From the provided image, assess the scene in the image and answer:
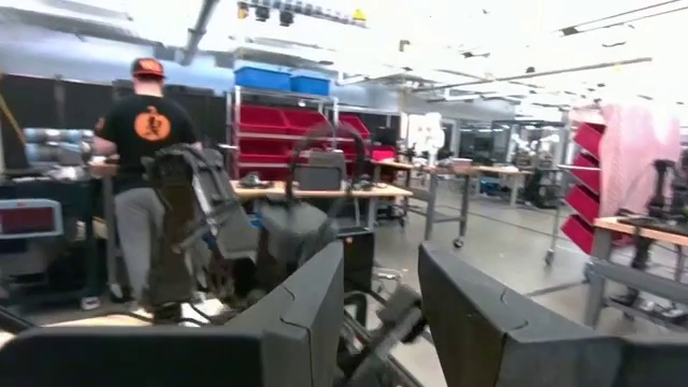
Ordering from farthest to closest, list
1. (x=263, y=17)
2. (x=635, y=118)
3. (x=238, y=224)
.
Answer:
(x=263, y=17), (x=635, y=118), (x=238, y=224)

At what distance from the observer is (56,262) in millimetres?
2443

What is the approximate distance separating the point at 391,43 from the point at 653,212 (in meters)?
3.862

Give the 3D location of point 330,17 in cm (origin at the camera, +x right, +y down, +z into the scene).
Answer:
(-18.8, -217.0, 424.2)

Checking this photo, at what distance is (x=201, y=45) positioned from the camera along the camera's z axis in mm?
5019

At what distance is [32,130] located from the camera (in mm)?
2144

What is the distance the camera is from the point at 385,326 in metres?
0.289

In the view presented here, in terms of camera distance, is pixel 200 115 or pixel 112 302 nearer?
pixel 112 302

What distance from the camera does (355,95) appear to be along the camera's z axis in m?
5.854

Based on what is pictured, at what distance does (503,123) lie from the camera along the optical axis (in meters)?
6.187

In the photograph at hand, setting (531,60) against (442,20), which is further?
(531,60)

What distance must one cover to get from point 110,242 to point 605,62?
5.967 meters

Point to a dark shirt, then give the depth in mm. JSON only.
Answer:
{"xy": [138, 146], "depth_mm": 2087}

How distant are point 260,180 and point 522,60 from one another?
4.515m

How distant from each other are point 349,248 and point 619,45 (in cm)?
452.2

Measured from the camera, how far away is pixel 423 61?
5.492m

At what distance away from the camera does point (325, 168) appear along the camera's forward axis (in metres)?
3.376

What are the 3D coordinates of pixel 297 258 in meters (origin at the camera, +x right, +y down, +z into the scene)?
(-0.041, 0.054, 0.293)
